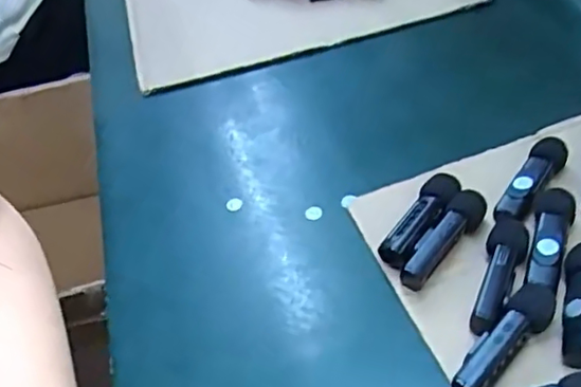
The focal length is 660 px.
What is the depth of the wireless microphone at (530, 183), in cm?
35.6
